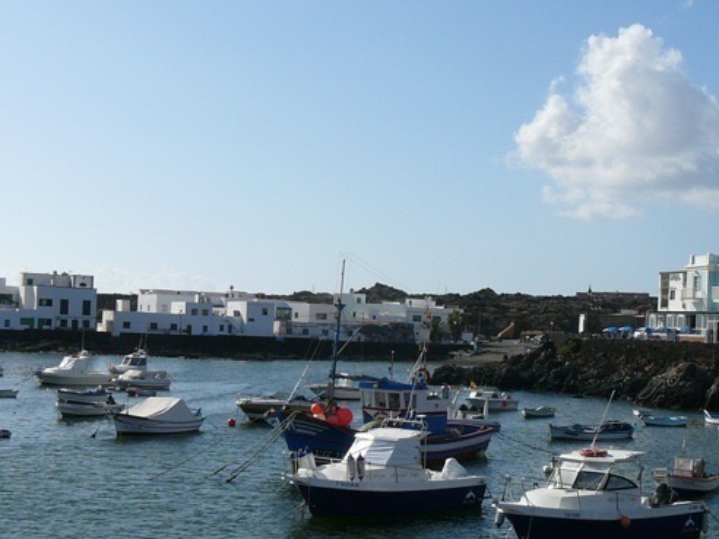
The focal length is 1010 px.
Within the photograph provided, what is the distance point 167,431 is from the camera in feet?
194

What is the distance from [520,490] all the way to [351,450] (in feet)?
26.7

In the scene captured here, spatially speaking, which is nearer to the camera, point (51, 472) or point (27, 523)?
point (27, 523)

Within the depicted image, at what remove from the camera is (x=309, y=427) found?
43604 mm

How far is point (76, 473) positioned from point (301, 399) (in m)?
26.7

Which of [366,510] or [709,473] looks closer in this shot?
[366,510]

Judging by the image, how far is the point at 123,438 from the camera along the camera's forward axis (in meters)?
58.0

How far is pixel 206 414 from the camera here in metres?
74.0

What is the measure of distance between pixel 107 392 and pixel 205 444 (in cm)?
2432

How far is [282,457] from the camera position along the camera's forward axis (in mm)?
51637

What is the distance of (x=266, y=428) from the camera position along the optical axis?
6377 cm

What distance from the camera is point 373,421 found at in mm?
45562

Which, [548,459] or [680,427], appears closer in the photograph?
[548,459]

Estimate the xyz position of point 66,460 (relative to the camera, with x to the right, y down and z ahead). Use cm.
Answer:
(-1417, 931, 4950)

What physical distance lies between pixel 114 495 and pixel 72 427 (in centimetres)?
2462

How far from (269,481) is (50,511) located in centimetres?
1052

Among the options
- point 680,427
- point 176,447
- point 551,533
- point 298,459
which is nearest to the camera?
point 551,533

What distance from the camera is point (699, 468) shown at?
42.1m

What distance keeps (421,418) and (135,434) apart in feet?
69.3

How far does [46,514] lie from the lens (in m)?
36.2

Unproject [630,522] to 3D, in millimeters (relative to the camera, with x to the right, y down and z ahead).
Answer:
(8611, 8041, 31520)

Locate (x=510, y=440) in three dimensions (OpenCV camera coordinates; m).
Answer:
(9.24, 10.46, 61.16)

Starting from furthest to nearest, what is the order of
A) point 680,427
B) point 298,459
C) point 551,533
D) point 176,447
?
point 680,427 → point 176,447 → point 298,459 → point 551,533
